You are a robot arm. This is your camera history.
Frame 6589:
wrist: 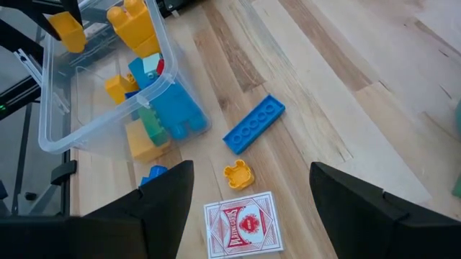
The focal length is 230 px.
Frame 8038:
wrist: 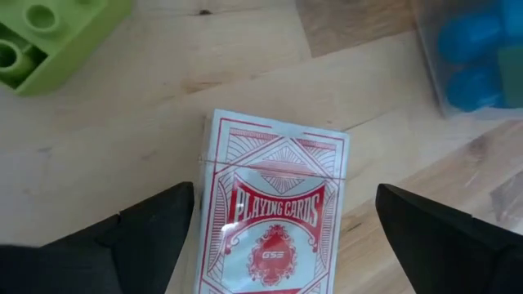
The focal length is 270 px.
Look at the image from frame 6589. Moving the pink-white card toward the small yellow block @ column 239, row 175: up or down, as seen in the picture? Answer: up
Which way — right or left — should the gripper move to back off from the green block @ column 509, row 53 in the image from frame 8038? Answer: left
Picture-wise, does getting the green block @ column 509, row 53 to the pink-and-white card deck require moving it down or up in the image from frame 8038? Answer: down
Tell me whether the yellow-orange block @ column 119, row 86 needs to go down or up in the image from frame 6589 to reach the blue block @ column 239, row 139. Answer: down
